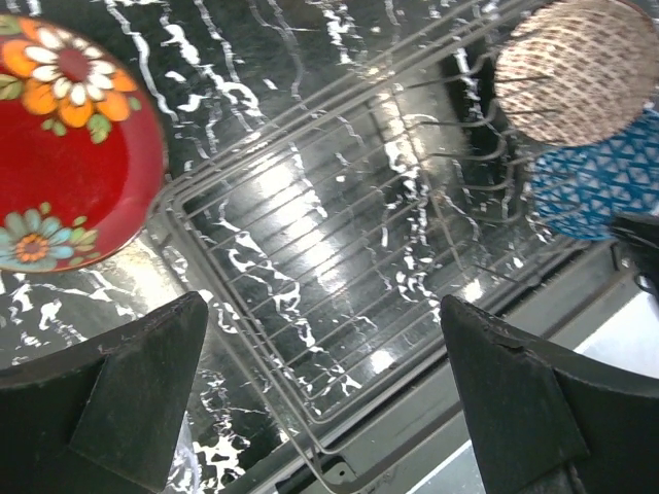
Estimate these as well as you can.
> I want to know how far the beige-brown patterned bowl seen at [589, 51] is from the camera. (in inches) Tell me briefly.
12.1 inches or so.
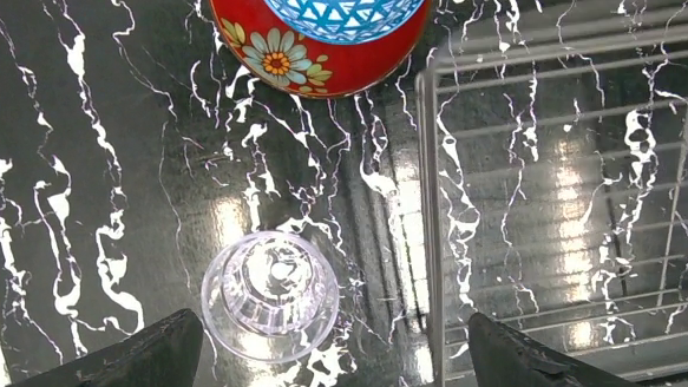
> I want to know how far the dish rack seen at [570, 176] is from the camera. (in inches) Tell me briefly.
14.7 inches or so.
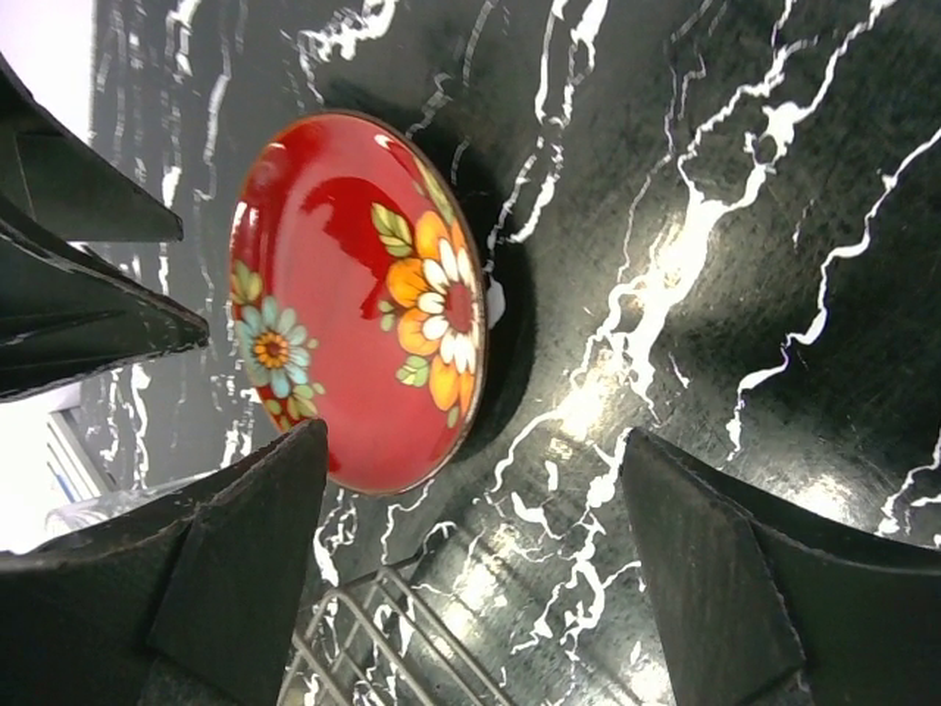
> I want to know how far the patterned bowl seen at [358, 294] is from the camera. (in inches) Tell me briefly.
9.7 inches or so.
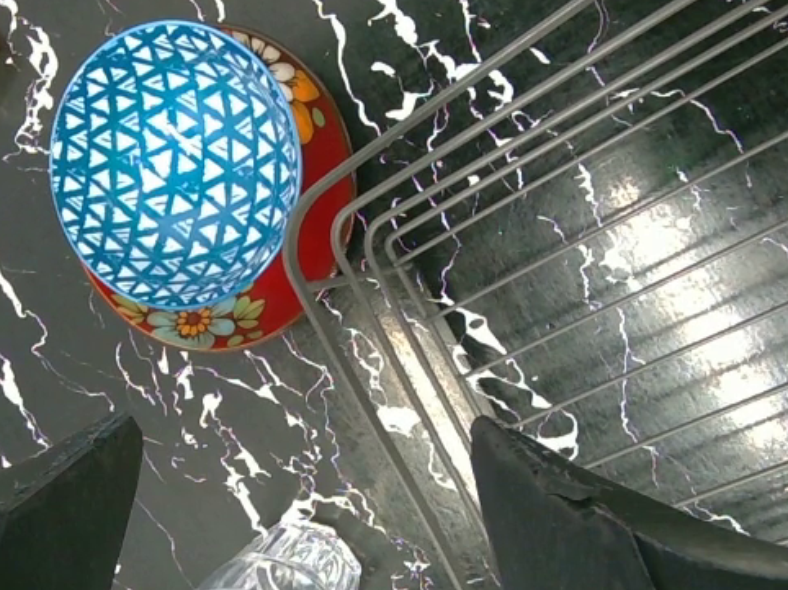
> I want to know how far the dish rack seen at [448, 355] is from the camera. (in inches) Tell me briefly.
12.3 inches or so.
